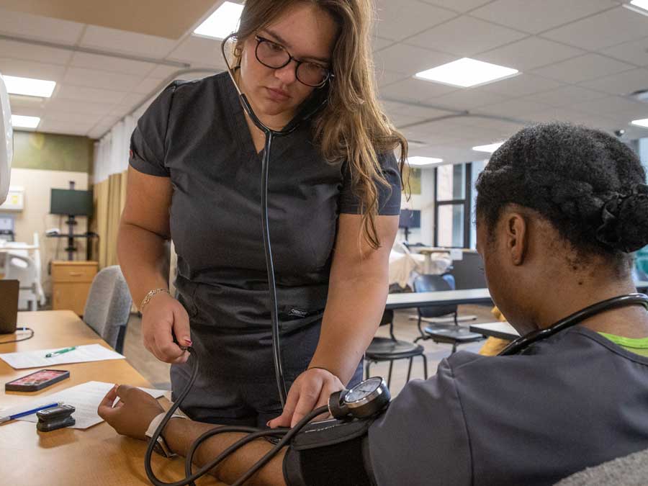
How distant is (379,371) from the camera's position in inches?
180

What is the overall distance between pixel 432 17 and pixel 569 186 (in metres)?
3.49

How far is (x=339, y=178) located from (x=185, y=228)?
0.86 feet

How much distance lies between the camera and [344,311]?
0.91 metres

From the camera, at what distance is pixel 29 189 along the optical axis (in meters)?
8.56

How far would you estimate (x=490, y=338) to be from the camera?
9.40 ft

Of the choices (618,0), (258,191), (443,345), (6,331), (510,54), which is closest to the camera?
(258,191)

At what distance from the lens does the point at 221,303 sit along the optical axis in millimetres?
934

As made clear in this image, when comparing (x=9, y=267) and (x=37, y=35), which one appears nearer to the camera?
(x=37, y=35)

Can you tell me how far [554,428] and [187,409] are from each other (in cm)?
64

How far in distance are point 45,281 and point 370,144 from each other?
8.89 meters

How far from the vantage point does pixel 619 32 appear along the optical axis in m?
3.97

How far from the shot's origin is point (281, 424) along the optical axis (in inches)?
29.3

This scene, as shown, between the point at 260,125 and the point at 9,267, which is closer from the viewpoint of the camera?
the point at 260,125

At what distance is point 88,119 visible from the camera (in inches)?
300

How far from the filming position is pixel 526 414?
52cm

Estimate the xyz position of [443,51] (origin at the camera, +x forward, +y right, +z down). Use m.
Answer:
(4.45, 0.93, -1.48)

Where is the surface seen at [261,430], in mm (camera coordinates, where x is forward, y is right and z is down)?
(755, -81, 244)

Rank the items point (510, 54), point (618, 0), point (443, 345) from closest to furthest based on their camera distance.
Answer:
point (618, 0) < point (510, 54) < point (443, 345)

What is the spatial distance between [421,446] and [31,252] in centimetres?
771

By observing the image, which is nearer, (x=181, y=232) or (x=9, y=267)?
(x=181, y=232)

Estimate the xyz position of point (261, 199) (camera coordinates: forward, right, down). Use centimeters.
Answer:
(88, -10, -7)

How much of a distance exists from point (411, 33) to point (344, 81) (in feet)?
11.4
